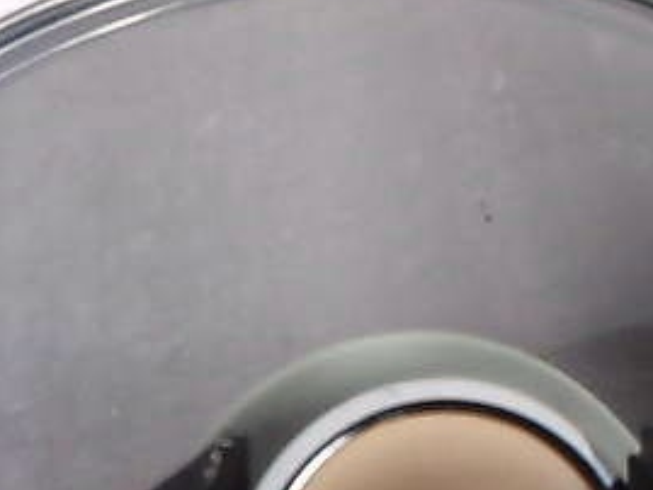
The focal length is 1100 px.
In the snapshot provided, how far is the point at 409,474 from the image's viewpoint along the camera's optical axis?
0.109 m

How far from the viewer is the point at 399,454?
4.33 inches

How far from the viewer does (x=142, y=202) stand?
70.0 cm

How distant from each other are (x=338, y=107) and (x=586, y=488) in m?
0.564

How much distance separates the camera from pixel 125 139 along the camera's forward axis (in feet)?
2.386

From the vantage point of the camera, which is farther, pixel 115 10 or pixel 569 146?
pixel 569 146

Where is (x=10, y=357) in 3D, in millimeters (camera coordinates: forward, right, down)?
(695, -190, 69)

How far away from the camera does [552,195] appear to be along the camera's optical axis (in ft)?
1.900

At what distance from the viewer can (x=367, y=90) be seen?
25.88 inches

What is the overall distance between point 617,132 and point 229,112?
24.8 cm

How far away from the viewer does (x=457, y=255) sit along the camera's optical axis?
0.588 m

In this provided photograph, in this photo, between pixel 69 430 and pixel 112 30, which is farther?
pixel 69 430

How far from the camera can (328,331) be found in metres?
0.605

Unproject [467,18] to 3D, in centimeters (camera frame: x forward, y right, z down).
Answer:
(64.8, 8.3, -13.5)

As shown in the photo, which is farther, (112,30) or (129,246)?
(129,246)

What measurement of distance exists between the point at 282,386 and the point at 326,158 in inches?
20.65

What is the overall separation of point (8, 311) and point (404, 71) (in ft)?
0.945

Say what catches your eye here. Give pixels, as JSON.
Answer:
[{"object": "glass lid", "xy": [375, 146]}]
